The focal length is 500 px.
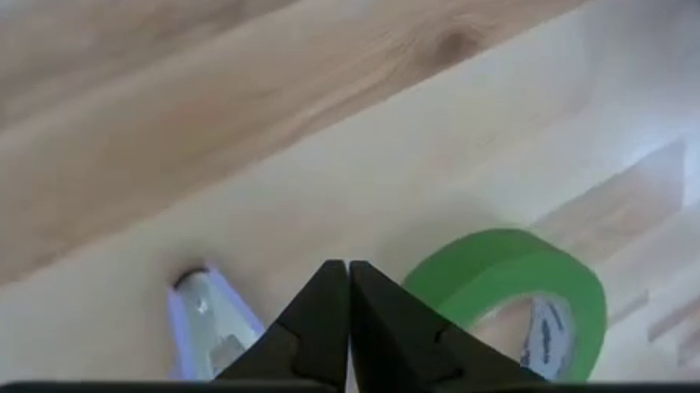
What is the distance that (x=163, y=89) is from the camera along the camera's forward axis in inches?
5.84

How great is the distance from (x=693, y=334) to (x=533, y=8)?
0.264 m

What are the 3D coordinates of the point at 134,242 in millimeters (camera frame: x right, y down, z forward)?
(-73, 16, 160)

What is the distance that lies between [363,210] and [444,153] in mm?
41

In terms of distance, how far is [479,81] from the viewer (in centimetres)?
19.9

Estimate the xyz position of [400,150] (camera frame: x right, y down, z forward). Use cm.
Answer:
(1.9, -1.8, 19.5)

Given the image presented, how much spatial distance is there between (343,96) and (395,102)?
22 millimetres

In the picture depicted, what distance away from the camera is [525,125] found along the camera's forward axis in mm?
217

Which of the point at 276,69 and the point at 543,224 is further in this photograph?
the point at 543,224

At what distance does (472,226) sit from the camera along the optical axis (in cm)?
22.4

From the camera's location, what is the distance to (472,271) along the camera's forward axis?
0.204 meters

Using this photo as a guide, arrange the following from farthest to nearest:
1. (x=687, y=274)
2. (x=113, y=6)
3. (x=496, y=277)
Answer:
(x=687, y=274) → (x=496, y=277) → (x=113, y=6)

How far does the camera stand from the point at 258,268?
18.5 cm

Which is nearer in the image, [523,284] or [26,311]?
[26,311]

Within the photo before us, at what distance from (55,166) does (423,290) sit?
0.143 m

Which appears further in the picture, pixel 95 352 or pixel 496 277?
pixel 496 277

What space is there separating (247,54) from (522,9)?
0.109m

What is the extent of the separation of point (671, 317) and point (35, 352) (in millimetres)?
345

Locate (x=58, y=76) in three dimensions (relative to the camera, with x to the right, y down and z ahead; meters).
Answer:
(-0.084, -0.035, 0.134)

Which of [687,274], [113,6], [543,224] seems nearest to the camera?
[113,6]

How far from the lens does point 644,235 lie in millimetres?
279

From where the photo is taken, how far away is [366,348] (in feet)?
0.282

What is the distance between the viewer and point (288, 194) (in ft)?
0.591
